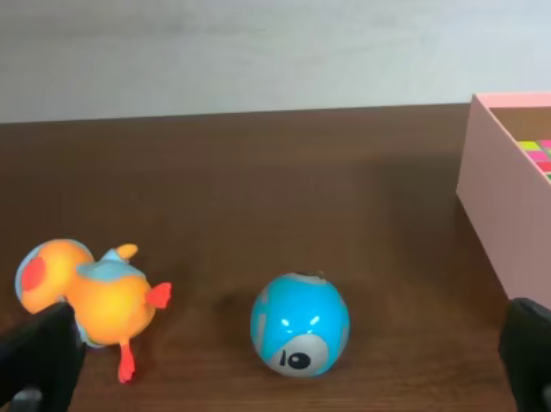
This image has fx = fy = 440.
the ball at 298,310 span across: 0.056 metres
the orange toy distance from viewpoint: 0.273 metres
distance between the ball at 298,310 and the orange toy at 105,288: 0.123 metres
